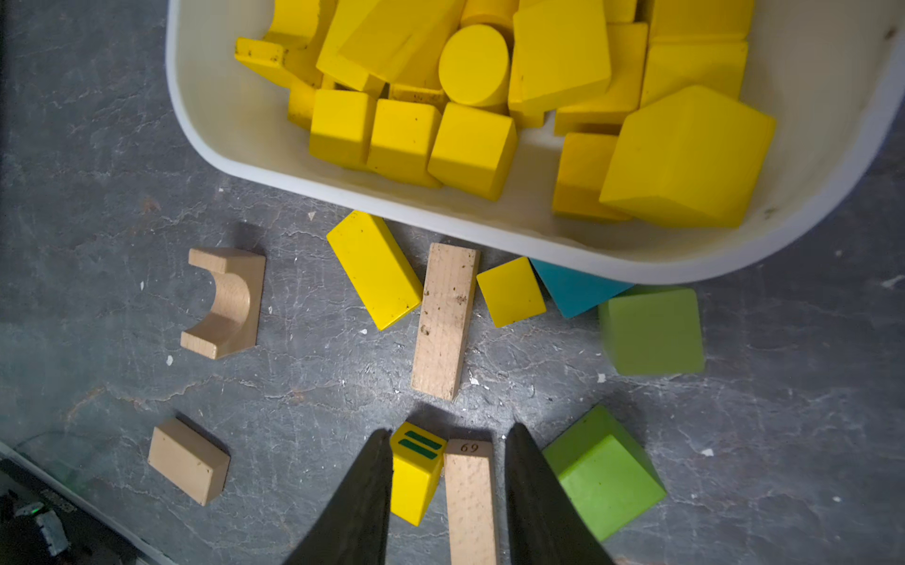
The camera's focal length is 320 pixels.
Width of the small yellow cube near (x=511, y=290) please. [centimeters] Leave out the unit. 2.4
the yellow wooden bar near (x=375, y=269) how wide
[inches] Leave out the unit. 1.3
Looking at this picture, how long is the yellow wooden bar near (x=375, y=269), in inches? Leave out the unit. 2.4
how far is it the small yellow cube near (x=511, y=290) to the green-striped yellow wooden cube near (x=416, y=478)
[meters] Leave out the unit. 0.099
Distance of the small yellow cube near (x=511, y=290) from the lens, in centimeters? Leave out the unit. 14.2
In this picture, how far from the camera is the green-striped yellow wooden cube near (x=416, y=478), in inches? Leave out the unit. 6.2
